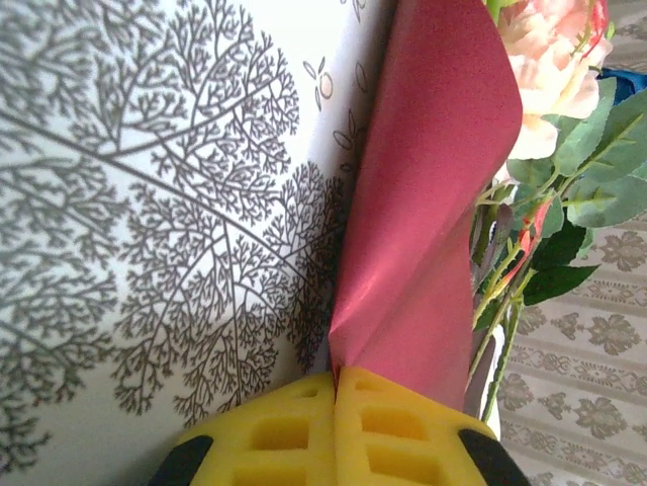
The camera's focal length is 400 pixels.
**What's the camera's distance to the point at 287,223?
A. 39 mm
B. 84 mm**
B

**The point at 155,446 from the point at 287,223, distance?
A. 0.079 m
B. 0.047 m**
B

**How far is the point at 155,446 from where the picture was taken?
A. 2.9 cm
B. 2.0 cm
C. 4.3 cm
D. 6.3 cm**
D

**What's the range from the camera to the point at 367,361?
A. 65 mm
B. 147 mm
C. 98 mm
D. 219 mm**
C

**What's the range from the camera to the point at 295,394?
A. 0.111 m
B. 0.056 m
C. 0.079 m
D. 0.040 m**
C

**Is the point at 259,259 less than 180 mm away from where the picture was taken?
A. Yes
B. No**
A

